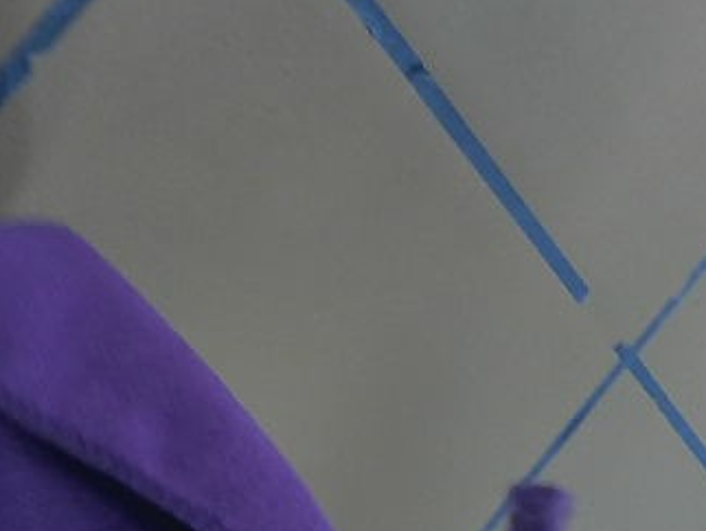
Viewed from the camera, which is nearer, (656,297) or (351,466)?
(351,466)

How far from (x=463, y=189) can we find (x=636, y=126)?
0.118 m

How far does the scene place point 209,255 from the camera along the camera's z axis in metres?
0.423

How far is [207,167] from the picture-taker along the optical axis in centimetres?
40.6

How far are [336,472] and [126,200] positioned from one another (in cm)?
19.6

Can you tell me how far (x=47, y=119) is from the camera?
0.363 metres

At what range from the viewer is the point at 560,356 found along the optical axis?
0.586 metres

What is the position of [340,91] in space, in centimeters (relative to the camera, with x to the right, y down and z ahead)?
(-0.5, -7.2, 42.8)

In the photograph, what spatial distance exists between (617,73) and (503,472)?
239 mm

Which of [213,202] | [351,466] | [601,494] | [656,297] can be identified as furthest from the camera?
[601,494]

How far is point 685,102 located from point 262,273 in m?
0.266

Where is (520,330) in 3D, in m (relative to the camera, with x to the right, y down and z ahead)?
(0.092, 0.036, 0.557)

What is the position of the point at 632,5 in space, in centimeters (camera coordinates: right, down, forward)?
(13.7, -12.7, 50.6)

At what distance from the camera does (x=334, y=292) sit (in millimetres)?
469

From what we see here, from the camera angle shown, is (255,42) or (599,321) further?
(599,321)

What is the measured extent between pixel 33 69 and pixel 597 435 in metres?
0.428

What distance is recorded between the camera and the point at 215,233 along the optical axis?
420 millimetres

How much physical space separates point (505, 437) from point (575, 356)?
0.063 m

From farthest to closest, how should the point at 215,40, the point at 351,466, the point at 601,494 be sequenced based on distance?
the point at 601,494
the point at 351,466
the point at 215,40

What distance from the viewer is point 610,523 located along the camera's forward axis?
0.695 metres

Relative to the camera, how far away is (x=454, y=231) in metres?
0.497

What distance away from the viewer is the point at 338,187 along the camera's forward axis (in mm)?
447

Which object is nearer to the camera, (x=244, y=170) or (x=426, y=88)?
(x=244, y=170)
